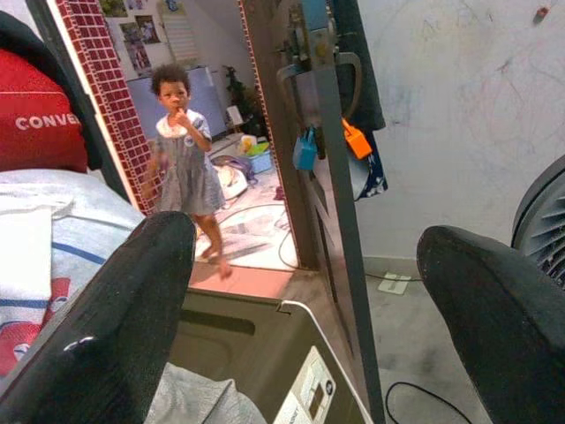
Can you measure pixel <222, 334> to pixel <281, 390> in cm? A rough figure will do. Taking depth into account, pixel <222, 334> and pixel <281, 390> are 9 cm apart.
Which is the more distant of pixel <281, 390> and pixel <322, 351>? Of the two, pixel <281, 390> and pixel <322, 351>, the farther is pixel <322, 351>.
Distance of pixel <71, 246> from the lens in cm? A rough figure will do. The range from the camera to pixel <71, 246> is 30 cm.
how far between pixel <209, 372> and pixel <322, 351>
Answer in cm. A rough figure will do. The 3D distance between pixel <209, 372> and pixel <322, 351> comes to 11 cm.
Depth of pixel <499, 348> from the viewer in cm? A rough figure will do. From the lens, pixel <499, 348> is about 7 cm away.
